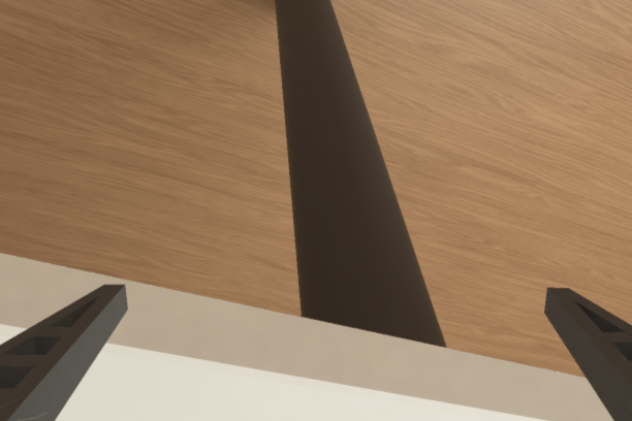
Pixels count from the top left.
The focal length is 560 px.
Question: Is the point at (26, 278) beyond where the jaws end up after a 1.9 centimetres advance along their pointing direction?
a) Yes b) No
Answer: a) Yes

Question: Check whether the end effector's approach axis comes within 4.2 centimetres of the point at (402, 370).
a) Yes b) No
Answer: b) No

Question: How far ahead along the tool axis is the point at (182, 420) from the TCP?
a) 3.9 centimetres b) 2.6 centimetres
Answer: a) 3.9 centimetres

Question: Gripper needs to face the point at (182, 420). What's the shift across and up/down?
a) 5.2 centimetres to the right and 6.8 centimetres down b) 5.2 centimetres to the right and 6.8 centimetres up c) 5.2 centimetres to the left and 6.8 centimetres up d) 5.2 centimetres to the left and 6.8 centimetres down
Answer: d) 5.2 centimetres to the left and 6.8 centimetres down

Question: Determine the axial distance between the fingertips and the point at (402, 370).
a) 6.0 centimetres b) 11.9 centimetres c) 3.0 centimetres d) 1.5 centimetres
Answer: a) 6.0 centimetres

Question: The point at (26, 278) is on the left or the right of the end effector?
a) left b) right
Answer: a) left

